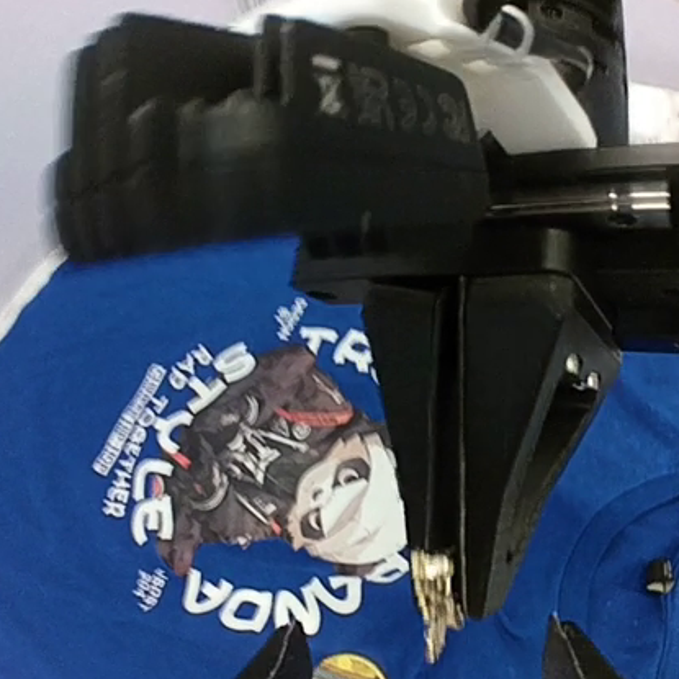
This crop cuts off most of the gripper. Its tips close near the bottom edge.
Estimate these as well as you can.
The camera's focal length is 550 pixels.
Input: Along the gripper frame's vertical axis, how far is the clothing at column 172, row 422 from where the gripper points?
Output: down by 4.0 inches
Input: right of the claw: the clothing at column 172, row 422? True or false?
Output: false
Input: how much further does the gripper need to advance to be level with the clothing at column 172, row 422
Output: 9.8 inches
